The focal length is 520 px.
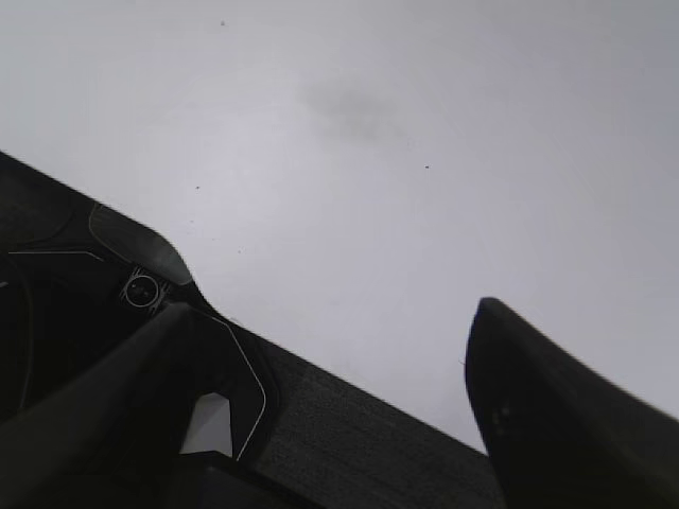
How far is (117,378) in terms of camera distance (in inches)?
3.38

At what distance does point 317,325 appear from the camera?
0.865ft

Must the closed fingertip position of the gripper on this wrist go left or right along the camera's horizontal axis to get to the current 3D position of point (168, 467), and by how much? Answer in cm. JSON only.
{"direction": "left", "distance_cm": 3.3}

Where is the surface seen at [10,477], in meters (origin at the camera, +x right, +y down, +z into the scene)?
(-0.038, 0.028, 0.061)

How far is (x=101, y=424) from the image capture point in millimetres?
74

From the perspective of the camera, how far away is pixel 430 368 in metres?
0.26

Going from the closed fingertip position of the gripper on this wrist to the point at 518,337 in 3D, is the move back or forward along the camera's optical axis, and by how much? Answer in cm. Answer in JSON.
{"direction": "back", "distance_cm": 2.3}

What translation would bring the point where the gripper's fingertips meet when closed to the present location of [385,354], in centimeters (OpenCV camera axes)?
(2.3, 3.5, 14.0)

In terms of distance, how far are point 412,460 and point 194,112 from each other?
847 millimetres

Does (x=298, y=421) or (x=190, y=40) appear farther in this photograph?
(x=298, y=421)

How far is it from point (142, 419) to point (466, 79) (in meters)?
0.25

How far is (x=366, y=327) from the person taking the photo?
0.865 ft

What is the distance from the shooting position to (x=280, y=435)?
3.172 feet

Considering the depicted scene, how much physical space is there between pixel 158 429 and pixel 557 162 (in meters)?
0.24

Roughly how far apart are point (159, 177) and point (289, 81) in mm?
88

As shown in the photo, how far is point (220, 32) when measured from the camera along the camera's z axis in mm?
295

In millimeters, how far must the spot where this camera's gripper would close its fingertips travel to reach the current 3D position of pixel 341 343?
144

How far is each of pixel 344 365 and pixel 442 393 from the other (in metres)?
0.05

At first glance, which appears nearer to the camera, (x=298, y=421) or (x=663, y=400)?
(x=663, y=400)

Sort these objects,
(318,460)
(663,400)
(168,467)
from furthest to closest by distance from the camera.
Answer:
(318,460) → (663,400) → (168,467)

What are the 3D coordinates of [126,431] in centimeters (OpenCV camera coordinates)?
(-3.4, 3.1, 8.2)

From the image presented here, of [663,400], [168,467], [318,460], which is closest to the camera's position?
[168,467]

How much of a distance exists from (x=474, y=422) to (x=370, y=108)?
170 millimetres

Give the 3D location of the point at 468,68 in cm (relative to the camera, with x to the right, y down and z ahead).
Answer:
(6.8, -9.0, 28.2)

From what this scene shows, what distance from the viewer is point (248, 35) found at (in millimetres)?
294

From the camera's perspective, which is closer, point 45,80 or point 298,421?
point 45,80

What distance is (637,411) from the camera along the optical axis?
0.08 m
